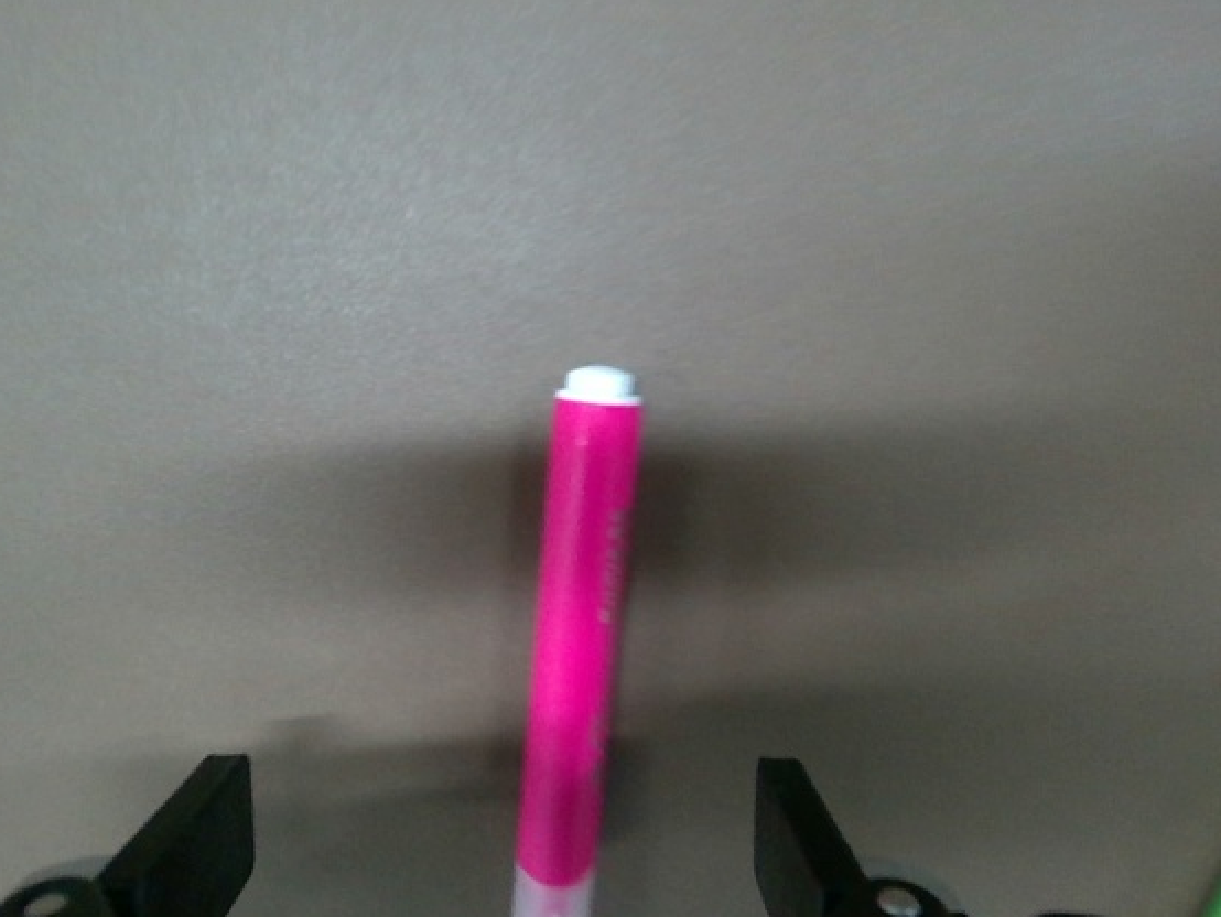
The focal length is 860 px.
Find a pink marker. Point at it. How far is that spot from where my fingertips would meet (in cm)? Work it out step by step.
Where the fingertips would meet: pixel (506, 777), depth: about 16.4 cm
Pink marker: pixel (578, 664), depth: about 15.3 cm
Forward = object depth - fingertip depth = 15.3 - 16.4 = -1.1 cm
Right of the fingertips: about 1.4 cm
Down from the fingertips: about -2.5 cm
Distance = sqrt(forward^2 + right^2 + down^2) = sqrt((-1.1)^2 + 1.4^2 + (-2.5)^2) = 3.1 cm
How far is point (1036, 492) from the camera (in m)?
0.164
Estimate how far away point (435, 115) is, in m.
0.152
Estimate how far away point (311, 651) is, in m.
0.165
